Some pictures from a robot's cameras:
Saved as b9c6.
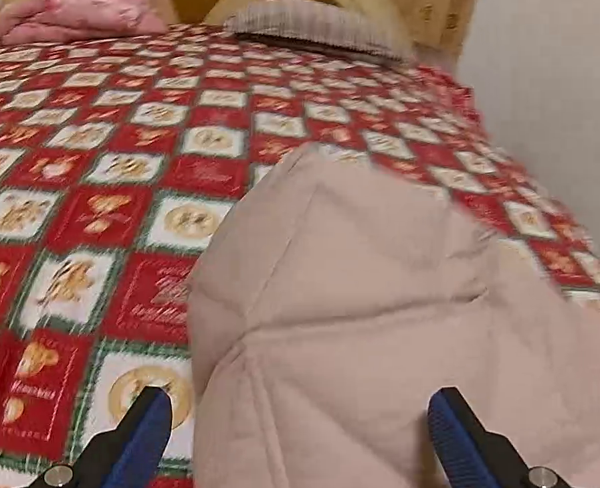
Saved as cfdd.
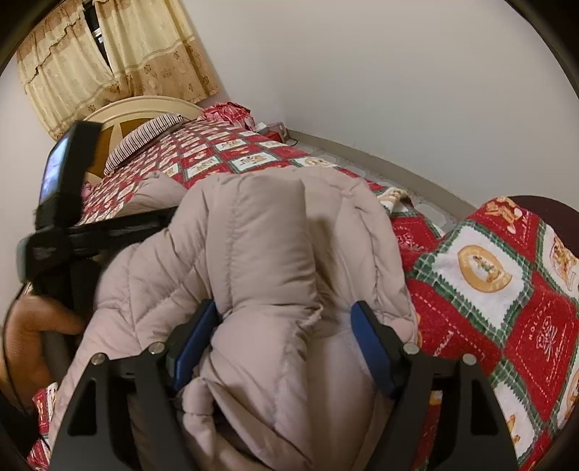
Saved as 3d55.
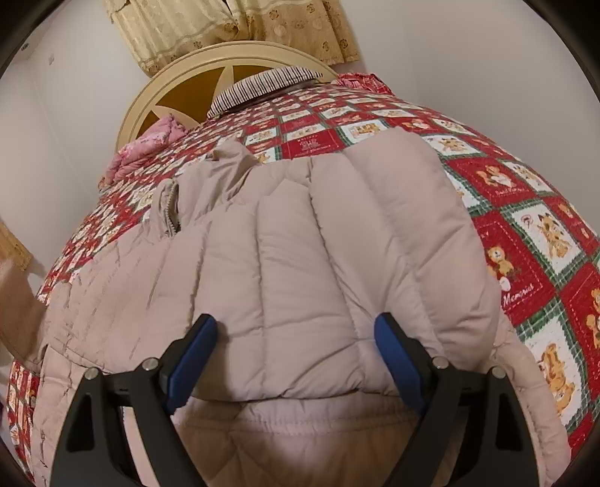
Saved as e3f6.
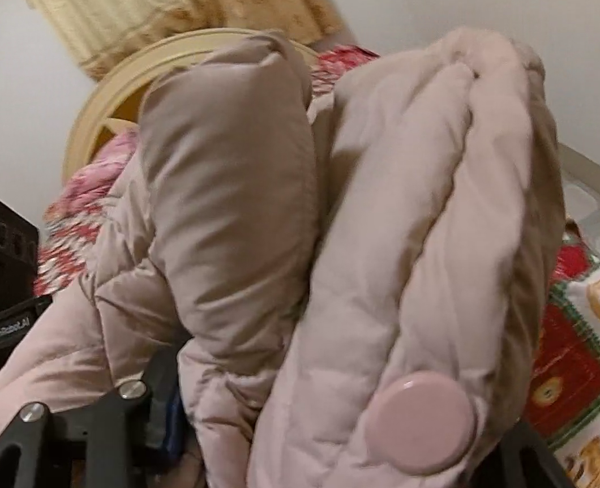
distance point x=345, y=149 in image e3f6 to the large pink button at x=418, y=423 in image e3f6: 67 millimetres
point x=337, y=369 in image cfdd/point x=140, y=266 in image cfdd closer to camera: Point x=337, y=369 in image cfdd
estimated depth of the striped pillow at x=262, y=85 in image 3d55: 952 millimetres
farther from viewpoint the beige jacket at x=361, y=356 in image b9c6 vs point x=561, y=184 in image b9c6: Point x=561, y=184 in image b9c6
